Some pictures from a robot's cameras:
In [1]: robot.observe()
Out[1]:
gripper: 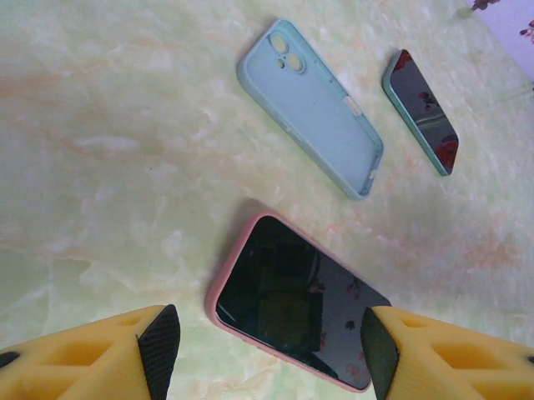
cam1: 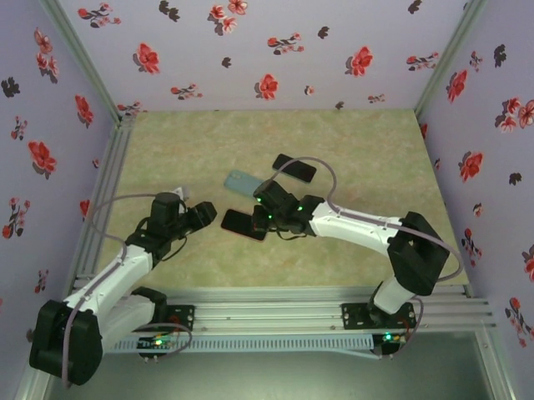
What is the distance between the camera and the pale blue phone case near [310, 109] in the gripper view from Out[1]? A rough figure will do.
approx. 10 inches
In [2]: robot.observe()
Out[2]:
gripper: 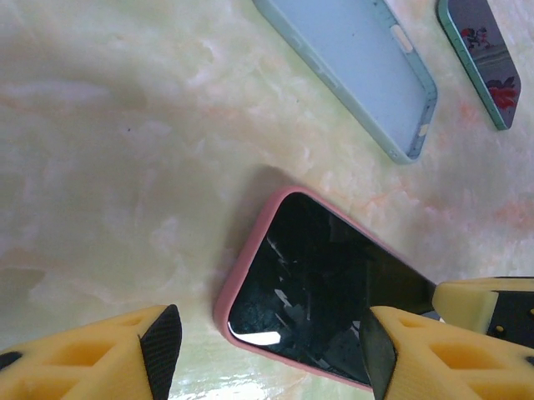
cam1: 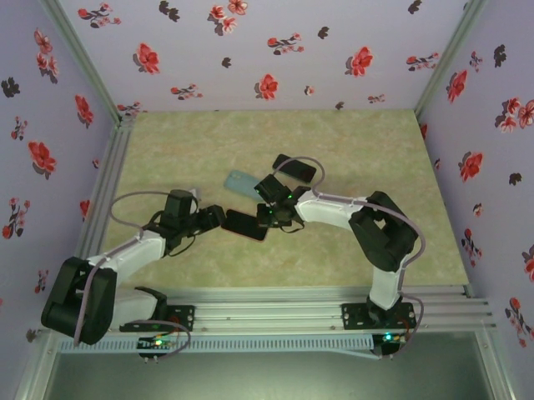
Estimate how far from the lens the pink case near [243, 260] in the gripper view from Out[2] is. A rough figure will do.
approx. 5 inches
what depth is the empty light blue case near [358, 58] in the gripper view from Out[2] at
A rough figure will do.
approx. 8 inches
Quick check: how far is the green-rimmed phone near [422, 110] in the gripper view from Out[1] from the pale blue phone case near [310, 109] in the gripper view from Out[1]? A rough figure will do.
approx. 7 inches
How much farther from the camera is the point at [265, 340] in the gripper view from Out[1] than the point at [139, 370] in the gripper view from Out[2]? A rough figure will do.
5 inches
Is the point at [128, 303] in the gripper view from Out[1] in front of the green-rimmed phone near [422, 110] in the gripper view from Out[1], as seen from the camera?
yes
